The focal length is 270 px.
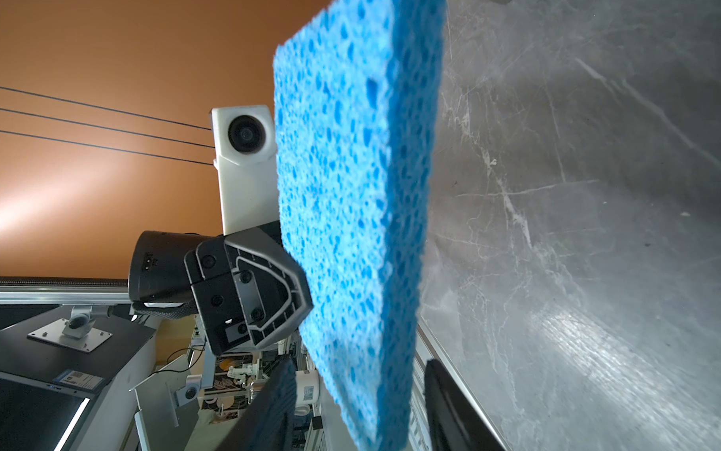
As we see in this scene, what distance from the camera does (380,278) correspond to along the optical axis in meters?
0.067

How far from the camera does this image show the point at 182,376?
0.687 m

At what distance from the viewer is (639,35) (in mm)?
168

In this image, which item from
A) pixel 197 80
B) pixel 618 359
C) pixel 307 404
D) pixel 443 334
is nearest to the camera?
pixel 618 359

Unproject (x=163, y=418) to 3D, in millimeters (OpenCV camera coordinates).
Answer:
(-434, 397, 588)

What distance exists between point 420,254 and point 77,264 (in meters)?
0.878

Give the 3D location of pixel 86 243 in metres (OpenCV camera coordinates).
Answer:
(-0.631, 0.038, 0.608)

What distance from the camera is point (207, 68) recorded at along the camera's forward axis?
1.775 feet

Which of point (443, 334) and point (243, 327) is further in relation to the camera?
point (443, 334)

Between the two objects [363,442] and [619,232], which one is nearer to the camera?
[363,442]

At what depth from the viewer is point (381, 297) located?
6.8cm

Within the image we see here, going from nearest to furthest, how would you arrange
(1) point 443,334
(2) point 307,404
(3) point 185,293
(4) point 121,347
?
(3) point 185,293 < (1) point 443,334 < (4) point 121,347 < (2) point 307,404

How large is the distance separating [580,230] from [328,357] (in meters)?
0.196

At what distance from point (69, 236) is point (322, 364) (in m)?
0.806

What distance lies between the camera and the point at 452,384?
8.1cm

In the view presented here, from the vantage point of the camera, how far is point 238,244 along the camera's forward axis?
0.151 meters

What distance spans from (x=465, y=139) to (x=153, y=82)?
1.984ft

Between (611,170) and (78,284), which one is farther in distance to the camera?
(78,284)

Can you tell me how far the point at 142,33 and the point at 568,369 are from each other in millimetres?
770

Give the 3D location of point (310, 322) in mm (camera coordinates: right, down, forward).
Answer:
(-22, 39, 116)

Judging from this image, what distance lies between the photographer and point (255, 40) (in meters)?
0.542

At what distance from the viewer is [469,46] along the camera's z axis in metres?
0.313

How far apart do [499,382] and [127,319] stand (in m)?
0.975
